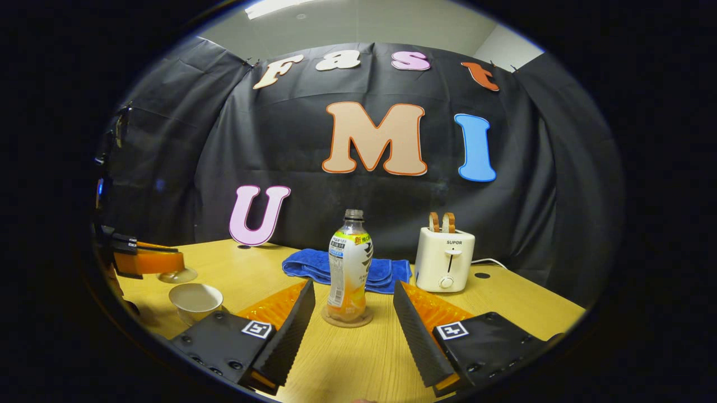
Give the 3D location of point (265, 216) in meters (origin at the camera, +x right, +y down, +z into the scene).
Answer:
(-0.390, 0.051, 0.660)

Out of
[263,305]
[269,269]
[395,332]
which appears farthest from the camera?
[269,269]

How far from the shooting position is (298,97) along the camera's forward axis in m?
0.637

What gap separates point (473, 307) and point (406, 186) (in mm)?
466

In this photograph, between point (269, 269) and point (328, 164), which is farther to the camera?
point (328, 164)

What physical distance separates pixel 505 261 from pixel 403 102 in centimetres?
83.5

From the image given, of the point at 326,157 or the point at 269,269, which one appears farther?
the point at 326,157

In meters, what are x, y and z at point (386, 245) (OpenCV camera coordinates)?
(0.094, 0.162, 0.615)

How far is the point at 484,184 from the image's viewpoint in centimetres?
52.7

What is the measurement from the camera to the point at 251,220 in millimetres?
688

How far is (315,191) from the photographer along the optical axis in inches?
25.68

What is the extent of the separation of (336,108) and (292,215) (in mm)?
524

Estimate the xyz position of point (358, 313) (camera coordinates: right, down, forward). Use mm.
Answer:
(-2, 200, 244)

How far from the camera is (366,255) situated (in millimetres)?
232

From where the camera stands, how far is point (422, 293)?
0.118 meters

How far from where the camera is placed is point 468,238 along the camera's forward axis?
1.105ft

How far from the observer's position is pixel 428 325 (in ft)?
0.252

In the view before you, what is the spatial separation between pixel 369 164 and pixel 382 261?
37.1 centimetres

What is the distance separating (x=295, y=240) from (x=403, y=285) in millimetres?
632

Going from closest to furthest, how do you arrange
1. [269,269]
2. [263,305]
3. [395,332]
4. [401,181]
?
[263,305]
[395,332]
[269,269]
[401,181]

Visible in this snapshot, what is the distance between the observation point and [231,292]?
25.6cm

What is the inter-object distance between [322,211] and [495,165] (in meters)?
0.694

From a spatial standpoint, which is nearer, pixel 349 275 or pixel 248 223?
pixel 349 275
